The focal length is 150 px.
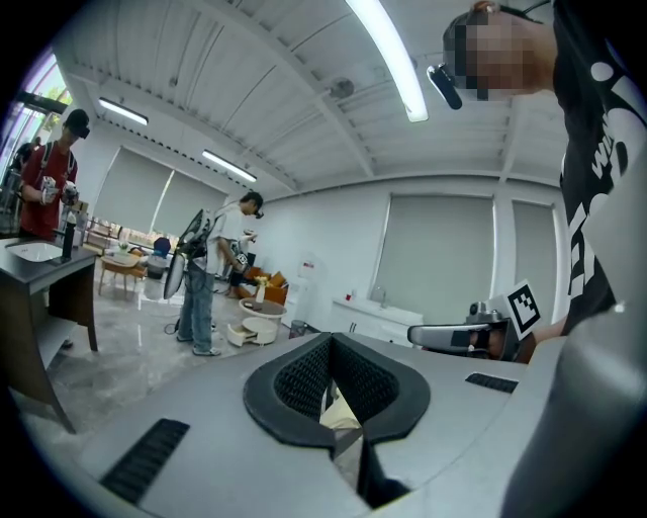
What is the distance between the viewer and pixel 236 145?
7.302ft

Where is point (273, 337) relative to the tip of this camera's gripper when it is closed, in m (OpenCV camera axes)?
(-0.699, 0.939, 1.614)

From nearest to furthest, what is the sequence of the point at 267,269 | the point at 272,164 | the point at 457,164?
1. the point at 457,164
2. the point at 272,164
3. the point at 267,269

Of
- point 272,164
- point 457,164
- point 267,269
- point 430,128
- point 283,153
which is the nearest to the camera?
point 430,128

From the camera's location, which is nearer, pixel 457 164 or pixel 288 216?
pixel 457 164

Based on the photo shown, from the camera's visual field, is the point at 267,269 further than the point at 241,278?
Yes

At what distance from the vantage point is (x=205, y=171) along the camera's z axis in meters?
3.123

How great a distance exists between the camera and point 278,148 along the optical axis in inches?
91.87

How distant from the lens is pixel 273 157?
8.592 feet

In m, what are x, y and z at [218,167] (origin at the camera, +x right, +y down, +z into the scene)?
(-2.877, -2.369, 3.156)

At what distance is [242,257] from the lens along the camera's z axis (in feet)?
4.397

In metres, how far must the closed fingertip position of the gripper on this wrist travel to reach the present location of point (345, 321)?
1.721

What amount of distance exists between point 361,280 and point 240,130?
3.207 meters

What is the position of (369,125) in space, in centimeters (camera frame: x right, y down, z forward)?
(51.6, -168.6, 156.5)

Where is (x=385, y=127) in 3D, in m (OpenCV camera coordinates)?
(0.717, -1.648, 1.531)

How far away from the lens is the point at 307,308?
2.598m

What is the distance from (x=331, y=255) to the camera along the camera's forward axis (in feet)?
8.742

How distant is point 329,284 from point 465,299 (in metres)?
1.991

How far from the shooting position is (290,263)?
10.531 ft

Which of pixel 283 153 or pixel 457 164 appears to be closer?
pixel 457 164

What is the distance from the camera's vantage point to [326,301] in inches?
97.88

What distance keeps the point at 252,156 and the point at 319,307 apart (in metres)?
3.143

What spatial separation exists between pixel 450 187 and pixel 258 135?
3151 millimetres

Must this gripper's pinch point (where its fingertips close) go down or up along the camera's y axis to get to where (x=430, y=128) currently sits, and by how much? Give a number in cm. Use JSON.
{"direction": "up", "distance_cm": 159.5}

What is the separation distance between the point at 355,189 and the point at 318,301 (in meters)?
2.153

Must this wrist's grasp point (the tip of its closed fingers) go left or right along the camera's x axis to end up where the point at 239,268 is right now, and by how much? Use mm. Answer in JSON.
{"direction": "left", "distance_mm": 825}

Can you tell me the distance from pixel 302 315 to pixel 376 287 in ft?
4.319
